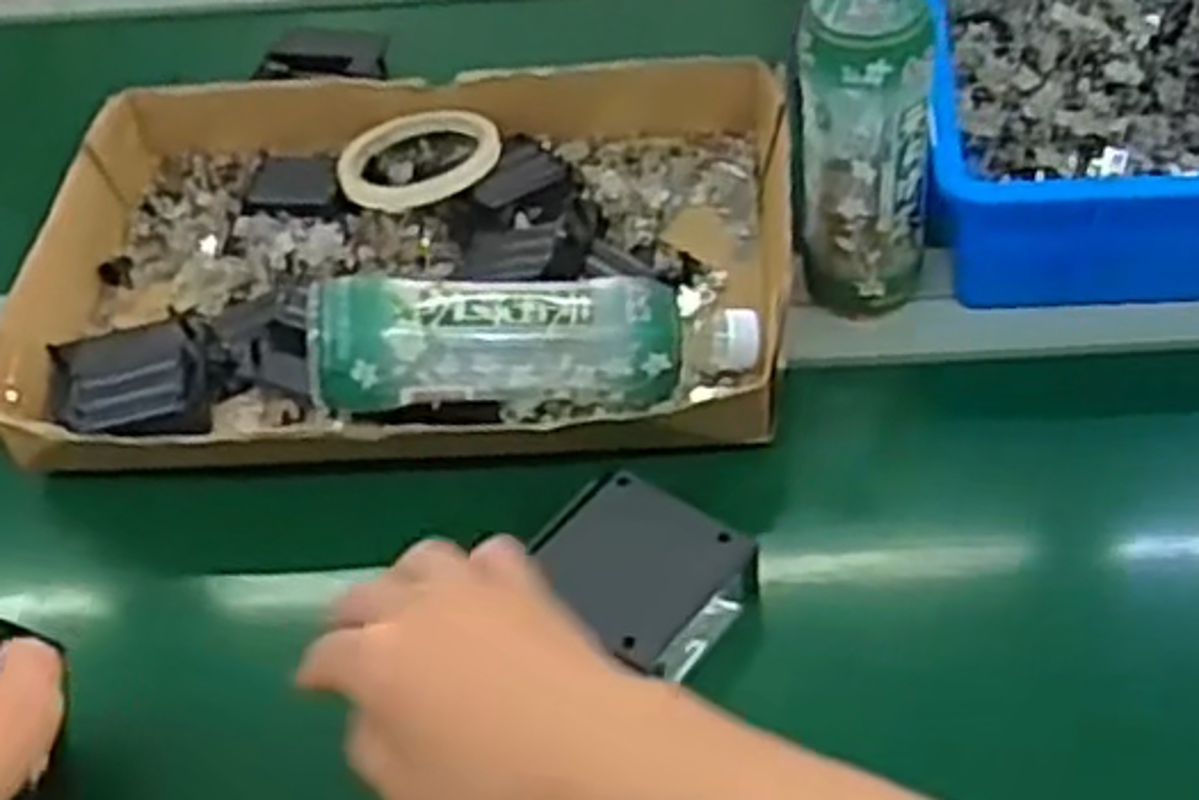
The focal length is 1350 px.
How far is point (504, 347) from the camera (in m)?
0.644
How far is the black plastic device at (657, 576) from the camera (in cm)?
61.7
